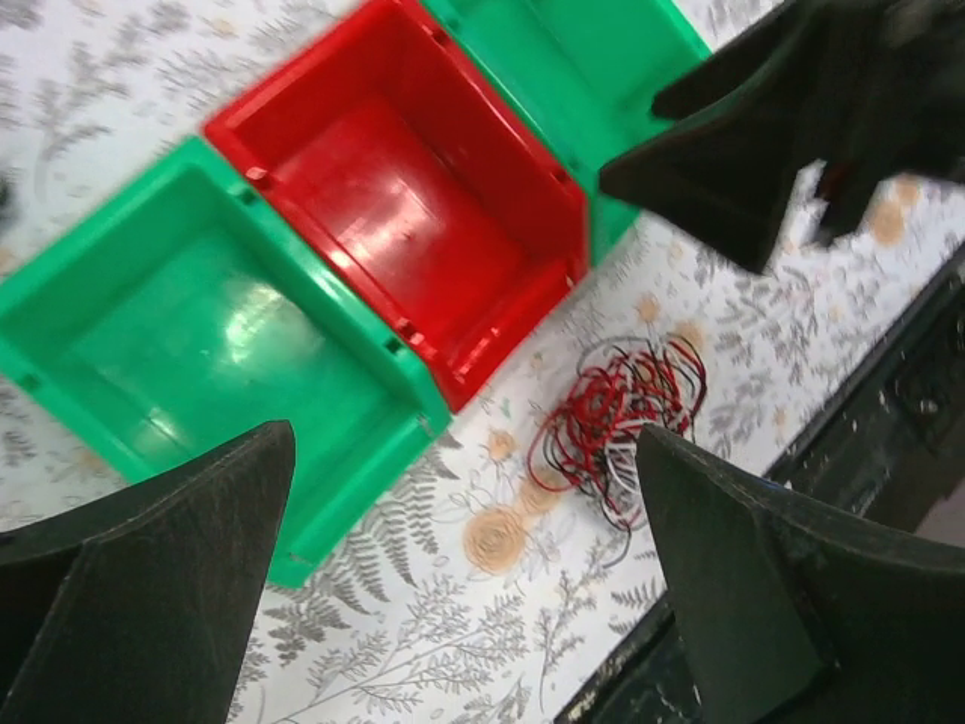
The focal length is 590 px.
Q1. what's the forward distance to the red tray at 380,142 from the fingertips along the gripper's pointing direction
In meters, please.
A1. The red tray at 380,142: 0.24 meters.

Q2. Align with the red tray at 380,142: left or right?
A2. I'd say left.

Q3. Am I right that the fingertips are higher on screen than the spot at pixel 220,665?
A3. Yes.

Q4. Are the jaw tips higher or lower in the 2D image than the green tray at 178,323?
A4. The jaw tips are lower in the 2D image.

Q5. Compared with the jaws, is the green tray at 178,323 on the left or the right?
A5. Left, I think.

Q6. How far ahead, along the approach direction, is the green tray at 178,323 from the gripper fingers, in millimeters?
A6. About 135 millimeters, forward only.

